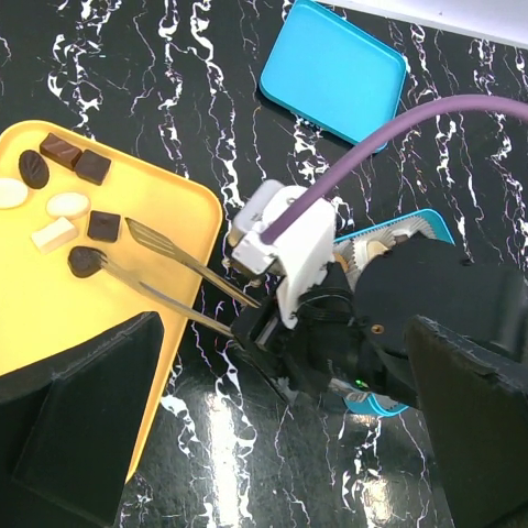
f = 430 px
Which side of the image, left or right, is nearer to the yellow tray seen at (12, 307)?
left
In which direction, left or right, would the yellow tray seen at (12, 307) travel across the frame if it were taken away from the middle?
left
